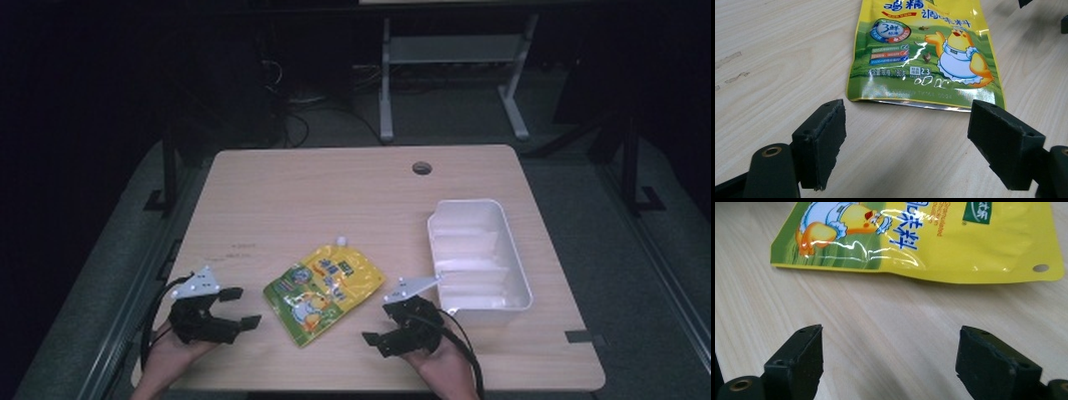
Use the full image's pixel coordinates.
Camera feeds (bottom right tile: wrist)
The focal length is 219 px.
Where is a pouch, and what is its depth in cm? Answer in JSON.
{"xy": [922, 239], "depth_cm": 15.3}
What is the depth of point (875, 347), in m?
0.14
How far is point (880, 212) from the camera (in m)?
0.16
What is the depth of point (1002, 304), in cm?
13.9
